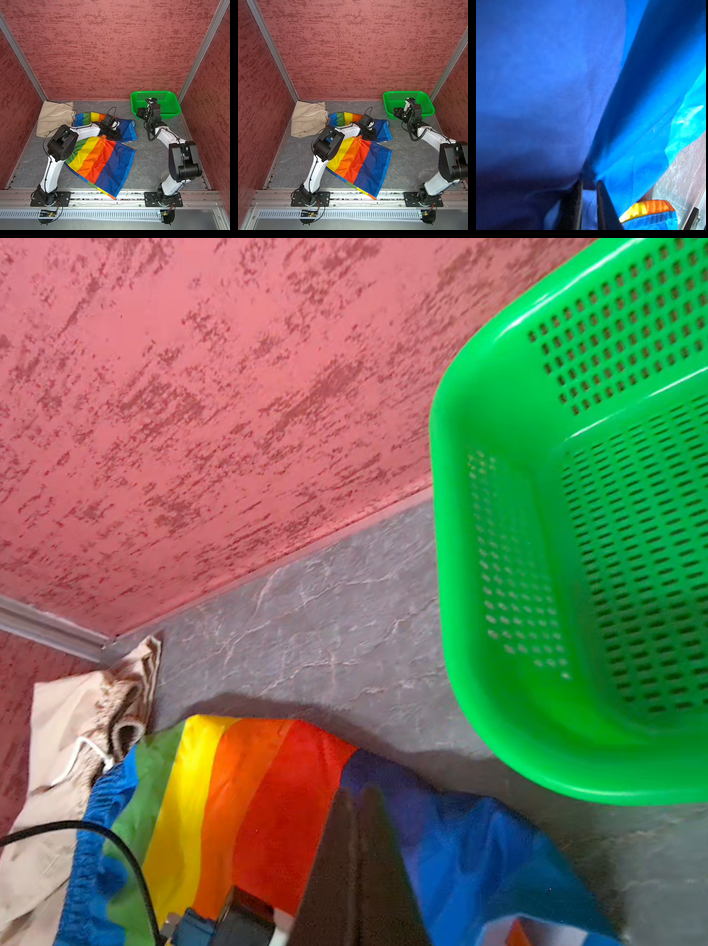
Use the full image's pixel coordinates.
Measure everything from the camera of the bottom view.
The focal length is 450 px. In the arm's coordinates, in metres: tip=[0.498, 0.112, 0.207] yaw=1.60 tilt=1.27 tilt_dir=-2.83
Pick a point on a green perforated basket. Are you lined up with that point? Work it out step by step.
Green perforated basket: pixel (621, 777)
Going straight down, the gripper lands at: (623, 886)
Offset right in the image ≈ 0.035 m
Offset up in the image ≈ 0.018 m
Image right, in the arm's axes = (cos(yaw), sin(yaw)) = (cos(1.60), sin(1.60)) = (-0.029, 1.000)
Image up, in the arm's axes = (-sin(yaw), cos(yaw)) = (-1.000, -0.029)
Move = offset right × image right + offset up × image up = 0.035 × (-0.029, 1.000) + 0.018 × (-1.000, -0.029) = (-0.019, 0.034) m
New position = tip + move = (0.498, 0.112) + (-0.019, 0.034) = (0.479, 0.146) m
Length of the move = √((-0.019)² + 0.034²) = 0.039 m
Lined up (within 0.02 m)? 0.039 ≥ 0.02, so no
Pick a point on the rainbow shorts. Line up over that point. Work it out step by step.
Rainbow shorts: pixel (245, 792)
Going straight down, the gripper lands at: (623, 886)
Offset right in the image ≈ -0.224 m
Offset up in the image ≈ 0.067 m
Image right, in the arm's axes = (cos(yaw), sin(yaw)) = (cos(1.60), sin(1.60)) = (-0.029, 1.000)
Image up, in the arm's axes = (-sin(yaw), cos(yaw)) = (-1.000, -0.029)
Move = offset right × image right + offset up × image up = -0.224 × (-0.029, 1.000) + 0.067 × (-1.000, -0.029) = (-0.061, -0.226) m
New position = tip + move = (0.498, 0.112) + (-0.061, -0.226) = (0.437, -0.114) m
Length of the move = √((-0.061)² + (-0.226)²) = 0.234 m
Lined up before the move (within 0.02 m)? 0.234 ≥ 0.02, so no
